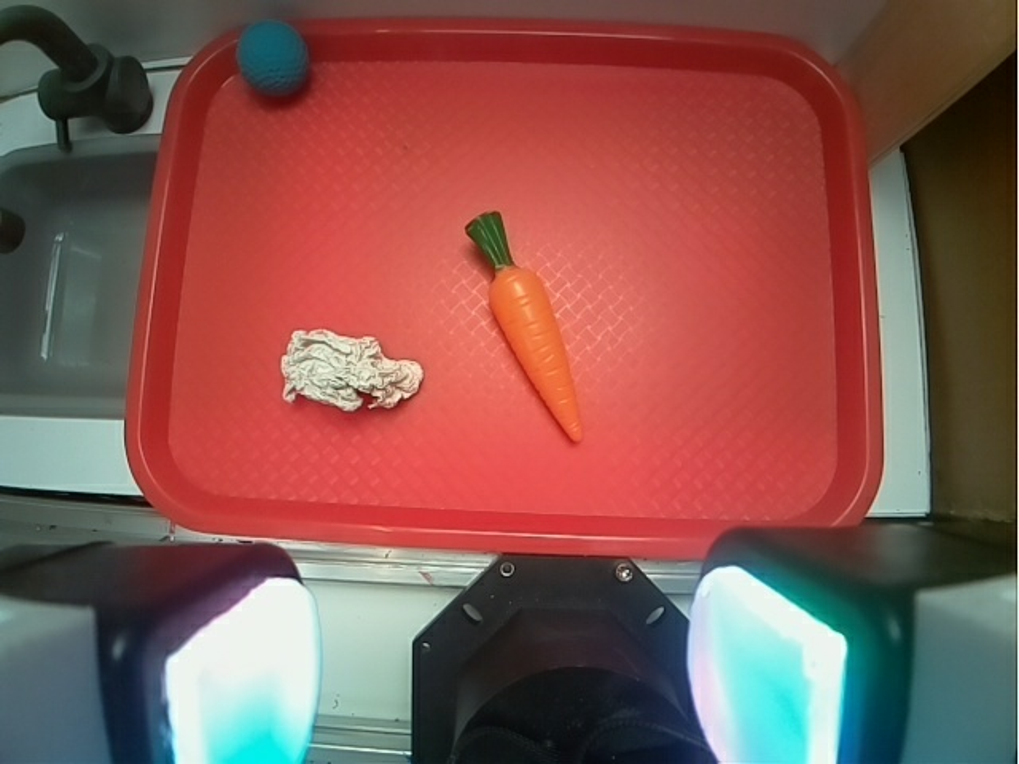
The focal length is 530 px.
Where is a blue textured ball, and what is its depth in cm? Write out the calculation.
Position in the image: (274, 58)
Edges: (238, 59), (309, 59)
Size in pixels = 309 - 238 = 71 px
Actual size ~ 4.2 cm
Depth = focal length * actual size / size in pixels = 530 * 4.2 / 71 = 31.4 cm
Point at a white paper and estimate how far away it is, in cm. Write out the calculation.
Position in the image: (347, 370)
Edges: (280, 361), (419, 384)
Size in pixels = sqrt((419 - 280)**2 + (384 - 361)**2) = 141 px
Actual size ~ 7.5 cm
Depth = focal length * actual size / size in pixels = 530 * 7.5 / 141 = 28.2 cm
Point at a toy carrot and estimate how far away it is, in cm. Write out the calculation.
Position in the image: (532, 330)
Edges: (476, 216), (580, 424)
Size in pixels = sqrt((580 - 476)**2 + (424 - 216)**2) = 233 px
Actual size ~ 12.5 cm
Depth = focal length * actual size / size in pixels = 530 * 12.5 / 233 = 28.4 cm
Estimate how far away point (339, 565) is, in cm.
28.9
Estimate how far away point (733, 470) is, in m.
0.288
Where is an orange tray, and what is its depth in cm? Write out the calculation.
Position in the image: (683, 239)
Edges: (144, 273), (876, 300)
Size in pixels = sqrt((876 - 144)**2 + (300 - 273)**2) = 732 px
Actual size ~ 41.9 cm
Depth = focal length * actual size / size in pixels = 530 * 41.9 / 732 = 30.3 cm
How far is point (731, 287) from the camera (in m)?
0.298
